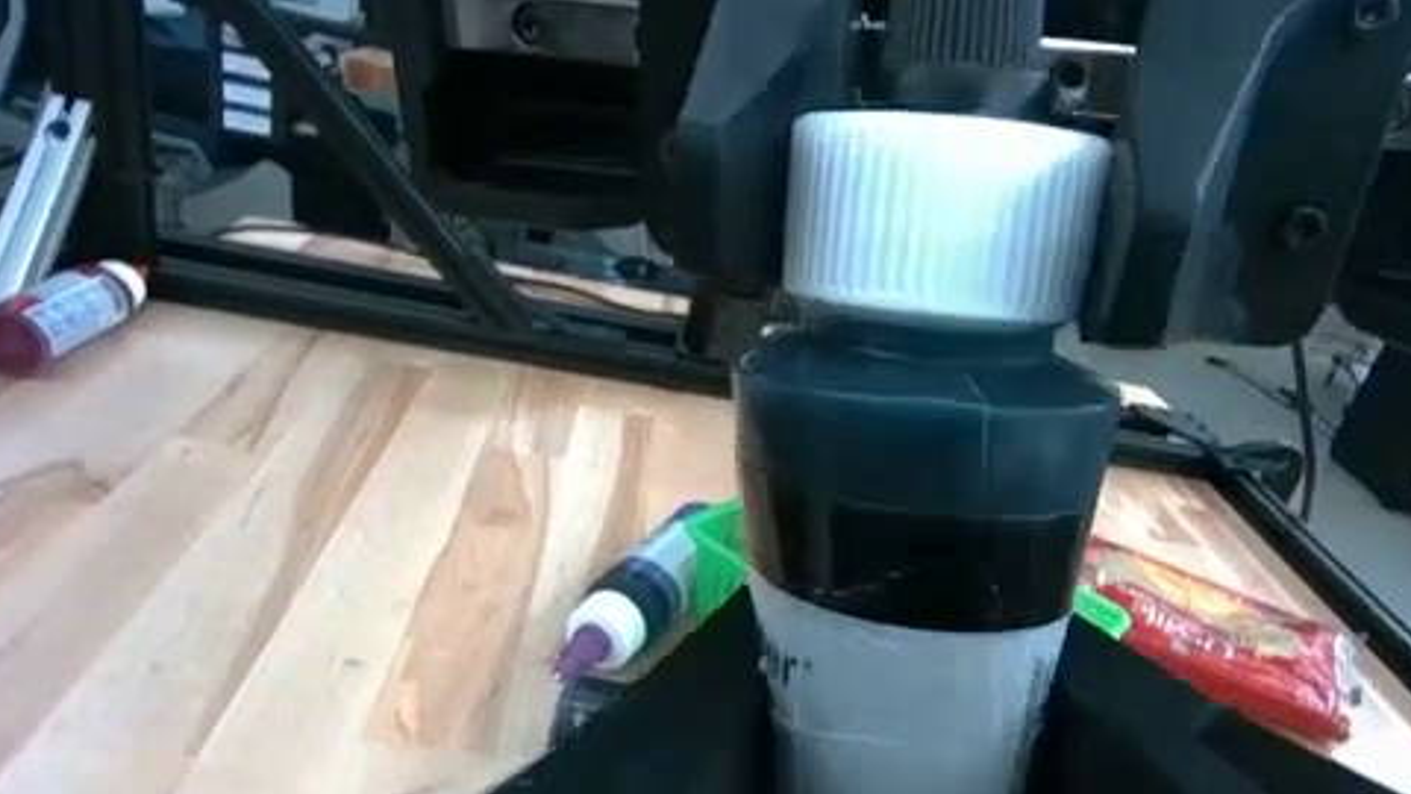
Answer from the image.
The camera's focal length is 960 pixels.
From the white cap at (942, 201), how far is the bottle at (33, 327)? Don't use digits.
Fifty-three centimetres
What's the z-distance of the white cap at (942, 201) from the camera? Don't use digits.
Seven centimetres
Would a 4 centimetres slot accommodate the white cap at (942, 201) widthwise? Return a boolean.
True
